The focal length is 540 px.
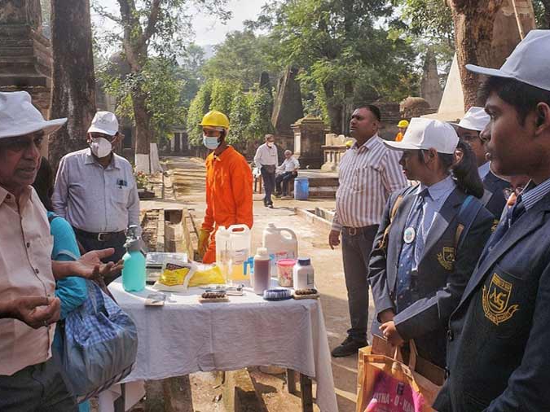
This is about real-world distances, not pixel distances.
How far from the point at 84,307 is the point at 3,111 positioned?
93cm

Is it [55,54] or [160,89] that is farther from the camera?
[160,89]

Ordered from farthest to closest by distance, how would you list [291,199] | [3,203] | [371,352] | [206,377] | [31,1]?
[291,199] > [31,1] > [206,377] > [371,352] > [3,203]

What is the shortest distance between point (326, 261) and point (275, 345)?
5.58 m

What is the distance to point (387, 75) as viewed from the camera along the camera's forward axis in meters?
30.0

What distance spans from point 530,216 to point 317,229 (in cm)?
1019

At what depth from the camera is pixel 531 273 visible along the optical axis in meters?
1.42

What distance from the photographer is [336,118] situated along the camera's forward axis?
31.0 metres

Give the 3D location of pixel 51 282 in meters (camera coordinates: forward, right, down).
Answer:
(2.01, -0.85, 0.29)

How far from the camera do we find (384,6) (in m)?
31.3

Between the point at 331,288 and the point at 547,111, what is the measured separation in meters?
6.00

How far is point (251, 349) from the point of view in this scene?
10.9 ft

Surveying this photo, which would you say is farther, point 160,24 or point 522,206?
point 160,24

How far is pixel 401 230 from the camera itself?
9.83ft

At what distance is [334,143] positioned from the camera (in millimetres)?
23472

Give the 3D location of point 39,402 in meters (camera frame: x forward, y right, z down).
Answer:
(1.95, -0.87, 0.73)

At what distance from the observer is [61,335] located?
2.22 m

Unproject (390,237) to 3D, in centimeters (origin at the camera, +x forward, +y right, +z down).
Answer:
(312, 66, 18)

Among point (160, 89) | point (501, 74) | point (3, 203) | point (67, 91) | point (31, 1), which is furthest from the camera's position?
point (160, 89)

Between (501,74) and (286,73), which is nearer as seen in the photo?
(501,74)

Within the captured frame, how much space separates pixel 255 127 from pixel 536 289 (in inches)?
1107

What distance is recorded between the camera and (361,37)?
30.4 m

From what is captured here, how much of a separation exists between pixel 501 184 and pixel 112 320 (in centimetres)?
273
